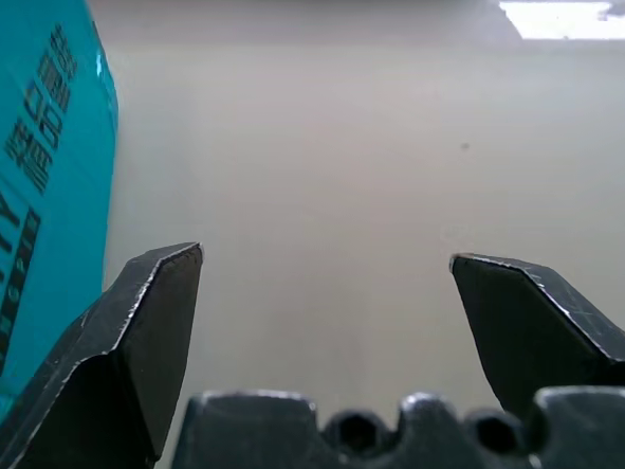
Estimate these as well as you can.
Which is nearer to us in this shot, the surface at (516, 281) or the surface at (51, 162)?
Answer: the surface at (516, 281)
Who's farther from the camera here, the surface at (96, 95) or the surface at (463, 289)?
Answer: the surface at (96, 95)
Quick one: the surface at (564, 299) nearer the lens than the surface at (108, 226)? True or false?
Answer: true
